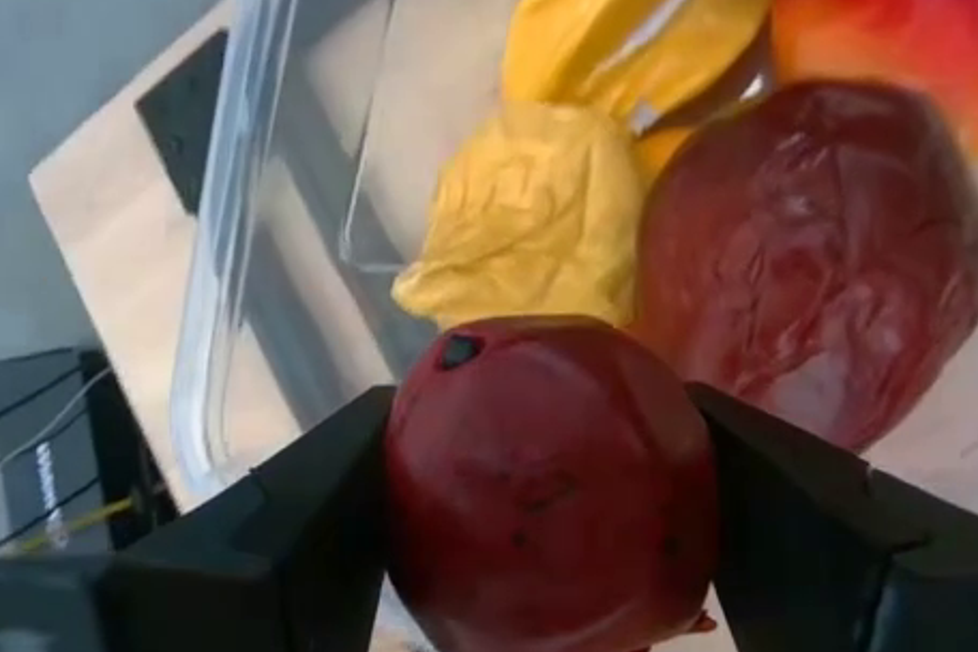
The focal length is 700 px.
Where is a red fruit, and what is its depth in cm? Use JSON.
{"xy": [550, 457], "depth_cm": 7.9}
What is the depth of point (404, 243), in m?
0.309
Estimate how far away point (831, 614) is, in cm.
6.7
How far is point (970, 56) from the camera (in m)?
0.173
